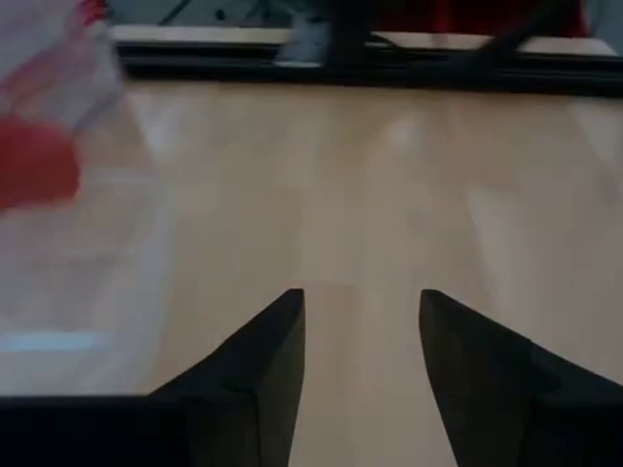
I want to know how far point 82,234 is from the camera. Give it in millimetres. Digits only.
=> 319
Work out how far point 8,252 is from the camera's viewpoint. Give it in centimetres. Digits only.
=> 30.7
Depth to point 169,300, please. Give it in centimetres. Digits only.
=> 27.2
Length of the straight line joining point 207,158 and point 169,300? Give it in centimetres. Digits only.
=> 16.1
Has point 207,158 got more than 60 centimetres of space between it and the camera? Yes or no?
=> no
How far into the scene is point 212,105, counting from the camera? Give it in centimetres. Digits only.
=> 46.1
